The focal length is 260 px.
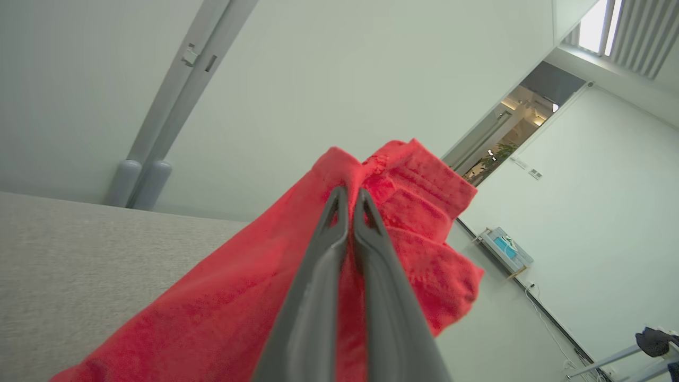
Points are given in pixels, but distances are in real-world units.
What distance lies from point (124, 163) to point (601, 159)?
4097mm

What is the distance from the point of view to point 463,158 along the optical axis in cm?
406.2

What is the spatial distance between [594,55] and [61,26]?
14.159ft

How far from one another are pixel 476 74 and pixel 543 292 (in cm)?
320.6

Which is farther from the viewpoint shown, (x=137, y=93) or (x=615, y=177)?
(x=615, y=177)

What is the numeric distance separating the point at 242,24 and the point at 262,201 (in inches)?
18.39

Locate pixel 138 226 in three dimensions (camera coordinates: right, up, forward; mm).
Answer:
(-205, -46, 258)

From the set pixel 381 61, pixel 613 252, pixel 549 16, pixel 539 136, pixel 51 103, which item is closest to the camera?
pixel 51 103

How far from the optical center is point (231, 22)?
0.44m

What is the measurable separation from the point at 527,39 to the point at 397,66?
1.841 ft

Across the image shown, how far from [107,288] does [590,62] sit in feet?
14.26

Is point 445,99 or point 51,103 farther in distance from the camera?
point 445,99

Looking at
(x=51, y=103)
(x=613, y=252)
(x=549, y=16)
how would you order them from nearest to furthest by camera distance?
1. (x=51, y=103)
2. (x=549, y=16)
3. (x=613, y=252)

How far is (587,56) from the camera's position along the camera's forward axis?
2.89 meters

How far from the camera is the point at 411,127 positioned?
35.01 inches

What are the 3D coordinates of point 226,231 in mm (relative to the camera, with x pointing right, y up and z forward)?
(-153, -67, 348)

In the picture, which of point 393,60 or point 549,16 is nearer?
point 393,60

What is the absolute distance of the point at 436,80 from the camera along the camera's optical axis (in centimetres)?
79.5

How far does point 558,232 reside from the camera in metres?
2.92

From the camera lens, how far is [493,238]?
3207 mm

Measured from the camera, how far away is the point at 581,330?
103.43 inches

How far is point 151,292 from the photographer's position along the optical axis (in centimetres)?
21.8

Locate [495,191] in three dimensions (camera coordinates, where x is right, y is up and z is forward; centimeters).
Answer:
(204.7, -12.6, 338.7)
